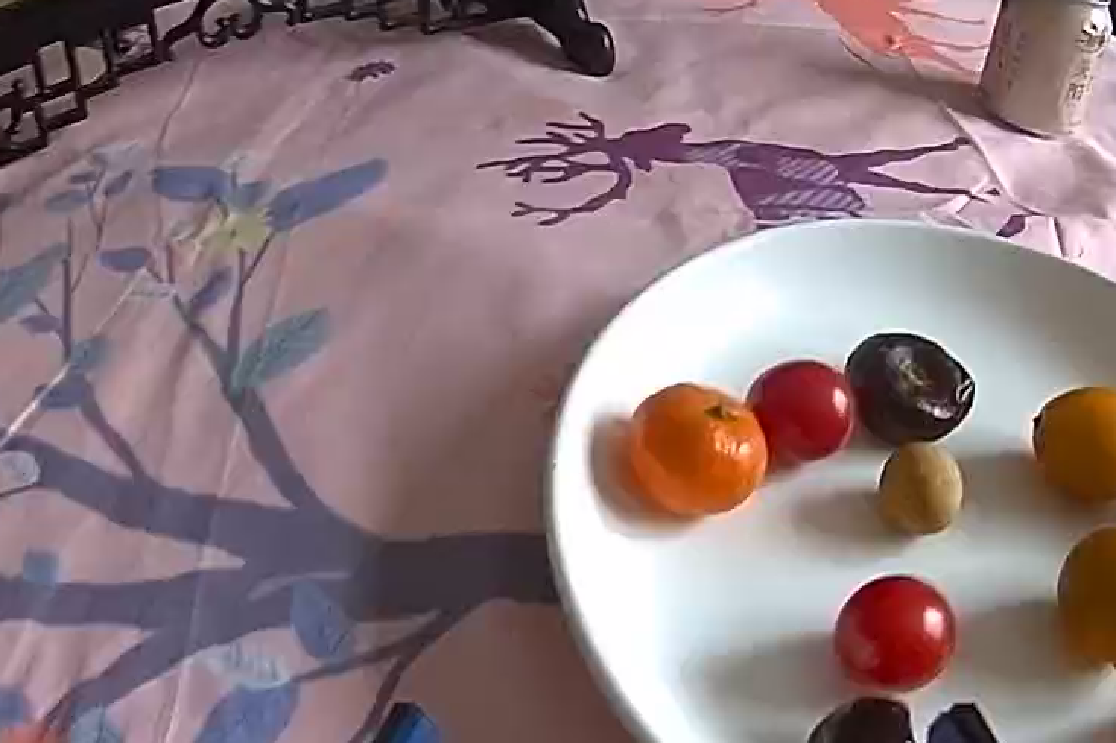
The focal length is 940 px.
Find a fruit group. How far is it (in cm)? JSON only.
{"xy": [692, 441], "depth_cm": 24.7}
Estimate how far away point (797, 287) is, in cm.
31.4
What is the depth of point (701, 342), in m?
0.292
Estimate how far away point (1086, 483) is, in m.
0.269
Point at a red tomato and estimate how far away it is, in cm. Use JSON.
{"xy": [894, 634], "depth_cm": 21.5}
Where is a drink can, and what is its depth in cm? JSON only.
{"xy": [1055, 15], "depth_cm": 43.6}
